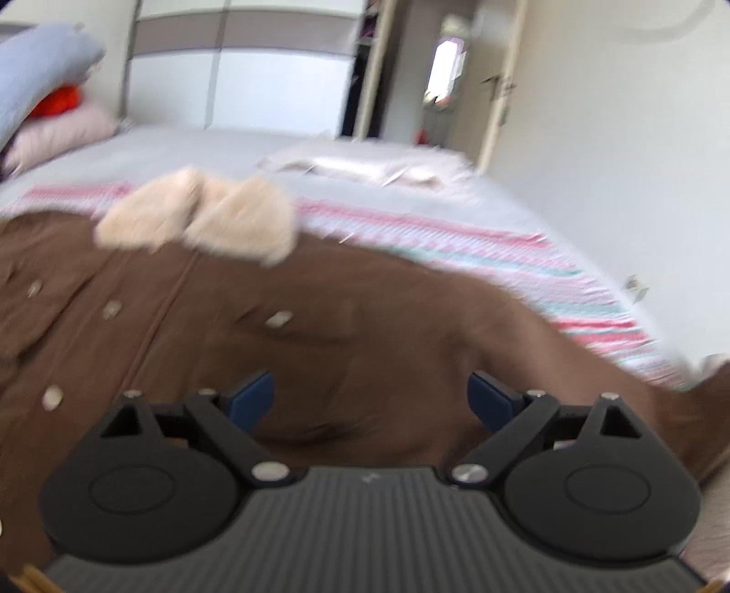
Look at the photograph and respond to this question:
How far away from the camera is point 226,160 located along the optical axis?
2.504ft

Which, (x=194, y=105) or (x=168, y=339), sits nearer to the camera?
(x=168, y=339)

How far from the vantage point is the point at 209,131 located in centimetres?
115.2

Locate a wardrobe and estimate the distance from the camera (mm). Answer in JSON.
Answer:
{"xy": [256, 69], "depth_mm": 1706}

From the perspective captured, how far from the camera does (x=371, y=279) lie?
0.323m

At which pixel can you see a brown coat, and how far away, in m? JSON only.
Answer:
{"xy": [228, 329], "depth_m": 0.238}

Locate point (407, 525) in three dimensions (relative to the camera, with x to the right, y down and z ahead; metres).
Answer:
(0.006, 0.036, 0.045)

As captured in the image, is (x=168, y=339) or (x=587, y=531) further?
(x=168, y=339)

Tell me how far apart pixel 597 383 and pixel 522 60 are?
2.138 metres

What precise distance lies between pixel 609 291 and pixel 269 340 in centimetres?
57.0

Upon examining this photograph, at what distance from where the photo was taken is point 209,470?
53 millimetres

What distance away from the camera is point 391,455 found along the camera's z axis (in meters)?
0.185

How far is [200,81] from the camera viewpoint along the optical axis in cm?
169.7

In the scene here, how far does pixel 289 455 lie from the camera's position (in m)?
0.172

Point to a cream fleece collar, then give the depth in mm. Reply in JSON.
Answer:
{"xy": [201, 219], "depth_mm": 349}

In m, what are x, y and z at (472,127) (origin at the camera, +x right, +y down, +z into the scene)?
(0.718, -1.205, 2.124)

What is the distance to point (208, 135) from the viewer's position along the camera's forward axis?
3.505ft

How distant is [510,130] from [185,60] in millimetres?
2159

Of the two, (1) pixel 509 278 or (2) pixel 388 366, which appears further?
(1) pixel 509 278

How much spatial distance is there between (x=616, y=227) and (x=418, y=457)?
4.577 ft
